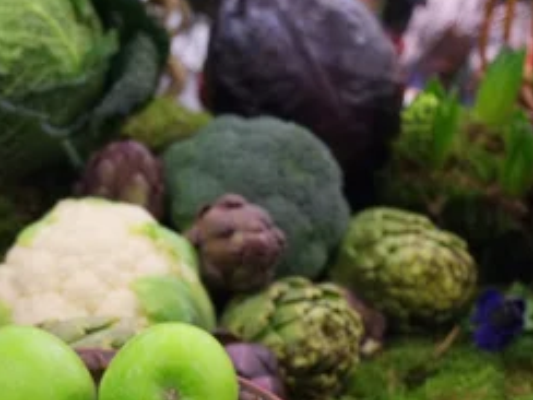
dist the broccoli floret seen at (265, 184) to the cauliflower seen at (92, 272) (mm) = 200
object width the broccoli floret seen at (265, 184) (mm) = 142
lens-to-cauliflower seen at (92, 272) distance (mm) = 1040
